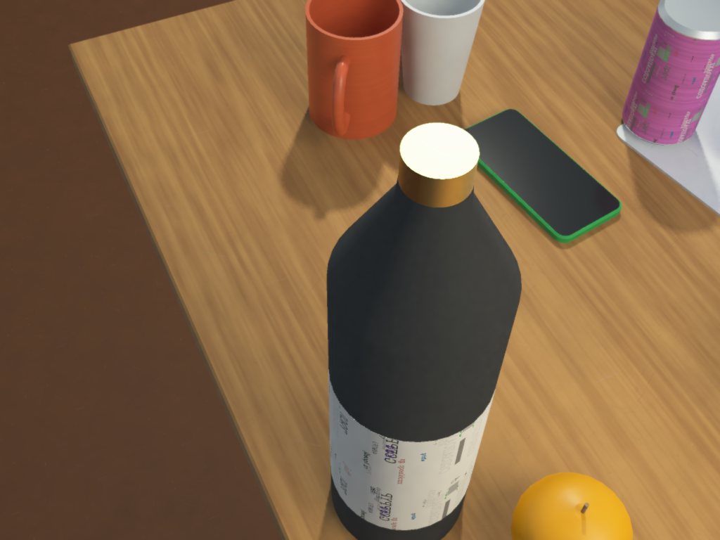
Depth of the phone near (541, 176) from the viewer (m)? Round it.
=> 0.74
Say which is nearer to the lens: the bottle near (415, 342) or the mug near (353, 65).
=> bottle
what depth is pixel (334, 438) at
[m] Round it.
=> 0.48
Depth check: which is nearer the camera, pixel (389, 416) or pixel (690, 230)?
=> pixel (389, 416)
